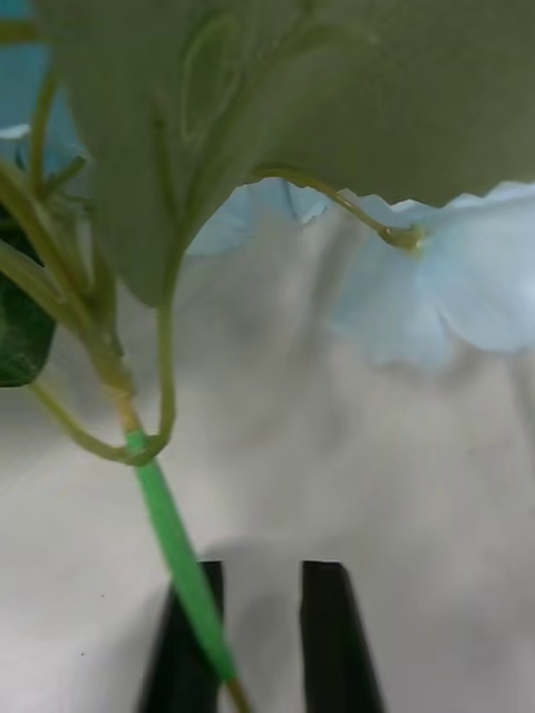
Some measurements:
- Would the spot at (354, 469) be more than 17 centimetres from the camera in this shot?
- No.
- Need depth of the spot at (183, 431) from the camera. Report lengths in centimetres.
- 11.1 centimetres.
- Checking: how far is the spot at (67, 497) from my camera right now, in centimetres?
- 10.5 centimetres.
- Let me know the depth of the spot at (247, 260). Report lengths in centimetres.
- 11.4 centimetres.
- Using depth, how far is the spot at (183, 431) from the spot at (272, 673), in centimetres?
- 6.9 centimetres.
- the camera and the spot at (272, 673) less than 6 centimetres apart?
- No.
